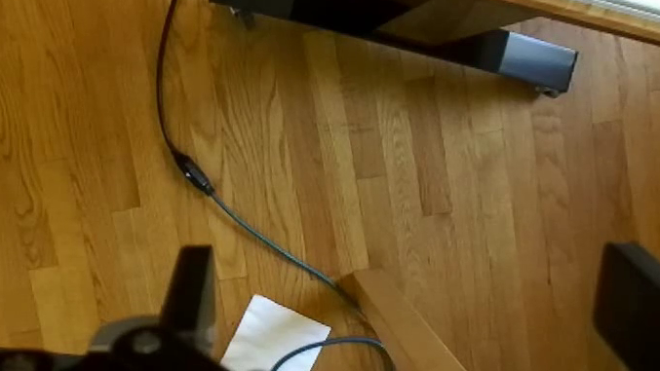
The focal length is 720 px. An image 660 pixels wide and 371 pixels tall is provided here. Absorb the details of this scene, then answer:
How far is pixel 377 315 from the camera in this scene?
1.159 meters

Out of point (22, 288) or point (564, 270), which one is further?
point (564, 270)

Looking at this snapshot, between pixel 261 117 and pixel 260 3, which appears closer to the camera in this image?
pixel 260 3

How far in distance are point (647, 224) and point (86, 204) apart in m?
1.096

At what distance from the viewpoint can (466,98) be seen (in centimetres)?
138.2

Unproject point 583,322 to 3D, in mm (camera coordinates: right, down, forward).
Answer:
(509, 279, 1490)

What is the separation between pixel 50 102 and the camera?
4.120ft

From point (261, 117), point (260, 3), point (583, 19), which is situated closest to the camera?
point (583, 19)

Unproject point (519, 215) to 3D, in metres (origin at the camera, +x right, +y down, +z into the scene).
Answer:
(0.368, 0.059, 1.436)

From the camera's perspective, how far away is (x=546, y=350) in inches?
58.54

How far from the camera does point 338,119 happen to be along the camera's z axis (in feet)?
4.415

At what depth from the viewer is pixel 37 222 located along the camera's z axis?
1.275m

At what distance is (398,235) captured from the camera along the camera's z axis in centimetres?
139.8

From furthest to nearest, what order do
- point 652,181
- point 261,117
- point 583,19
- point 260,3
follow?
1. point 652,181
2. point 261,117
3. point 260,3
4. point 583,19

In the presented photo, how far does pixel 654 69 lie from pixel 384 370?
0.779 m

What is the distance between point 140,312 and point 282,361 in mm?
283

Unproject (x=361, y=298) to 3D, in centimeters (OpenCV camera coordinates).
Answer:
(5.4, 20.4, 129.3)

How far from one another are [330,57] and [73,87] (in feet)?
1.550

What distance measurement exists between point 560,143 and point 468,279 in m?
0.320

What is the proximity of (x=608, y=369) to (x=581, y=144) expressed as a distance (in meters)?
0.471

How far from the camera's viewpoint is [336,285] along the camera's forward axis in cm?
136.9

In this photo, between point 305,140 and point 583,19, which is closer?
point 583,19

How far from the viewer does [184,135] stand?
4.279 ft
